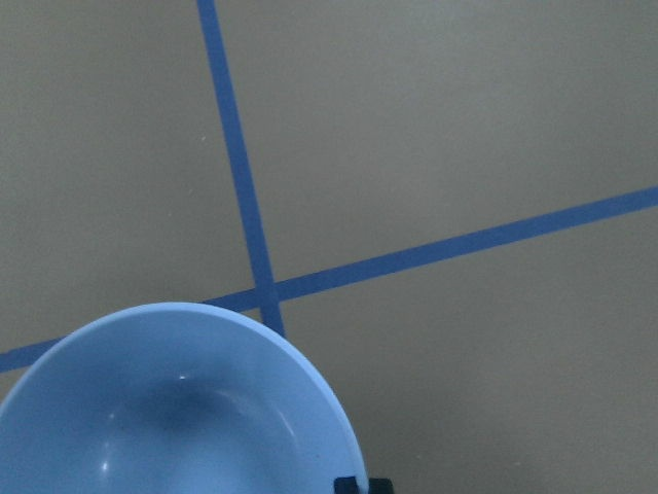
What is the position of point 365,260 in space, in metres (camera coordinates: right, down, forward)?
(0.018, 0.006, 0.239)

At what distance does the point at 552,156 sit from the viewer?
0.251m

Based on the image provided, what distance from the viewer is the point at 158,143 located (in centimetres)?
25.5

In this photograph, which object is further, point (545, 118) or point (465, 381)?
point (545, 118)

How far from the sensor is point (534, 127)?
0.255 m

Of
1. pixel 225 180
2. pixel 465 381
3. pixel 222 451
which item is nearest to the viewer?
pixel 222 451

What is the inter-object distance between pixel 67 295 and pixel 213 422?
0.102m

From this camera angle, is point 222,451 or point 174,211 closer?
point 222,451

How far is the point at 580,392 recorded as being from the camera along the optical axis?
0.228 m

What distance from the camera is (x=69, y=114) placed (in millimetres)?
259

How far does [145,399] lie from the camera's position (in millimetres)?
204

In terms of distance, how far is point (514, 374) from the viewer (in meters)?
0.229

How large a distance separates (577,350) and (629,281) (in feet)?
0.147

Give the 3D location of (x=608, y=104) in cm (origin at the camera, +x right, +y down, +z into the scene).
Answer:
(15.1, -7.8, 25.7)

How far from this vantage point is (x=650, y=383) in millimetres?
228

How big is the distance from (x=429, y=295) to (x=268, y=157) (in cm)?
10.9

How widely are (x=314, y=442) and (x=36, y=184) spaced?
0.195 meters

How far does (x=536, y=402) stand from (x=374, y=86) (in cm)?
18.1

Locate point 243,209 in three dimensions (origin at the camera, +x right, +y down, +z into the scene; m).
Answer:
(-0.044, -0.020, 0.246)

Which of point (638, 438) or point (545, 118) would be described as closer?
point (638, 438)

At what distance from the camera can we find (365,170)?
0.822 ft

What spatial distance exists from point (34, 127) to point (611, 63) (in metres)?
0.318

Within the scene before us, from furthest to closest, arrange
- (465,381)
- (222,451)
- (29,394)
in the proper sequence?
(465,381), (222,451), (29,394)
